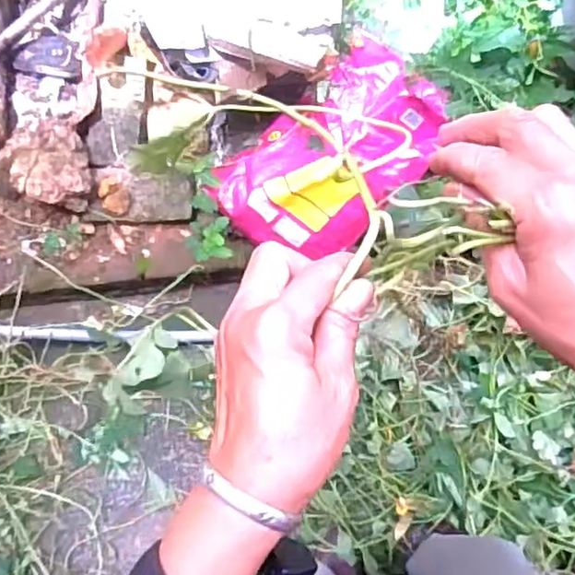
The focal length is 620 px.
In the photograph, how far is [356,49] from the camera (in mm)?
1115

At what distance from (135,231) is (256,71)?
0.46 metres

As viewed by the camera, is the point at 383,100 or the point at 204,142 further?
the point at 204,142

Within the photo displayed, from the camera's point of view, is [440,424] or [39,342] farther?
[39,342]

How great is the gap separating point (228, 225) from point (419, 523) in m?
0.65

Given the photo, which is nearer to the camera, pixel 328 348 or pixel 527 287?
pixel 527 287

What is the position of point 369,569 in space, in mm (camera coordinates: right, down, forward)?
(143, 481, 1090)

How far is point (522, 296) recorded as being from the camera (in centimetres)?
27.1

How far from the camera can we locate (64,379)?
1.33 metres

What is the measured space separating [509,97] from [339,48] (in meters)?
0.32

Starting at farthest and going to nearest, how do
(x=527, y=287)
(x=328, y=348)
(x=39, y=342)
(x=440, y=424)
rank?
(x=39, y=342)
(x=440, y=424)
(x=328, y=348)
(x=527, y=287)

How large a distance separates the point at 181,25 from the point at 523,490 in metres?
1.16

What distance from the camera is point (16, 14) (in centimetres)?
130.1

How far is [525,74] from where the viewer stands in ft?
3.48

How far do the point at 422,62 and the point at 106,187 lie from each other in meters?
0.68

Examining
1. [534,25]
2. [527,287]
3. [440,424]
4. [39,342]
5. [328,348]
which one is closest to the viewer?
[527,287]

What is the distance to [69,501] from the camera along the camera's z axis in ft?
4.18

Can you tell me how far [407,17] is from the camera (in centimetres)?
115.8

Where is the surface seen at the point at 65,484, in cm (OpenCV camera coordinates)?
(-43.2, 38.3, 128.2)

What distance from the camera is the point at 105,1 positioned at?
129.8 cm

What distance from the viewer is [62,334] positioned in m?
1.32

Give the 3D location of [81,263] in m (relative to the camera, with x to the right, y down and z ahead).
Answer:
(-0.428, -0.053, 1.330)

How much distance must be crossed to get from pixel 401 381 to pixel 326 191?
0.41 metres
